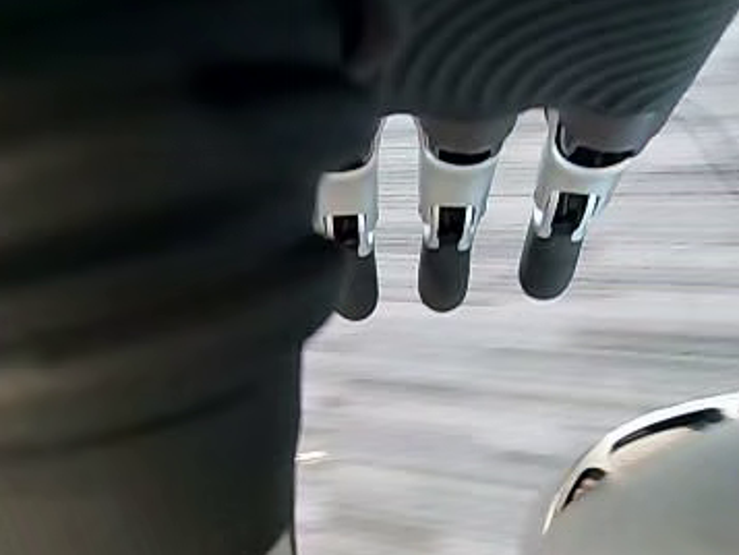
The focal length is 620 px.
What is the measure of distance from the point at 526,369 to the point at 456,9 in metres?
0.578

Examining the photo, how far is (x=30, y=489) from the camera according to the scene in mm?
48

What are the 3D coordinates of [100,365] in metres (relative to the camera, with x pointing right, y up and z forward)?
(-0.020, -0.007, 0.046)

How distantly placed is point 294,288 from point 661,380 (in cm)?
59.2

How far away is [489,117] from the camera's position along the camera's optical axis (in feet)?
0.335

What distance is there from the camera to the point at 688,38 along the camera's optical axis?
0.296 ft

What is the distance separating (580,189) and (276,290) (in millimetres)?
113

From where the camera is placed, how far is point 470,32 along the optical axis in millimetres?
78

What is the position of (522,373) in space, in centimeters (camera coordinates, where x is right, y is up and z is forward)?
(15.4, -9.7, 61.6)

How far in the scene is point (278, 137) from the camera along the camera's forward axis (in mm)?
51

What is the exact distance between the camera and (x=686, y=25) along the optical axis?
3.41 inches

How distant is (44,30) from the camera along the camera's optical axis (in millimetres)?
40

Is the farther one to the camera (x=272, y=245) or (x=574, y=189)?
(x=574, y=189)

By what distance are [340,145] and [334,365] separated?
25.34 inches

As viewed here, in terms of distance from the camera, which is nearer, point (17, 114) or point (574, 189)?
point (17, 114)

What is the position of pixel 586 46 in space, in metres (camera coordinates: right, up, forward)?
(0.029, 0.030, 0.087)

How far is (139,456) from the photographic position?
0.161ft

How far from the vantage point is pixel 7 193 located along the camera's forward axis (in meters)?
0.042

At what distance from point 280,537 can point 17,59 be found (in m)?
0.044

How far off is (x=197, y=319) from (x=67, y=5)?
22 mm
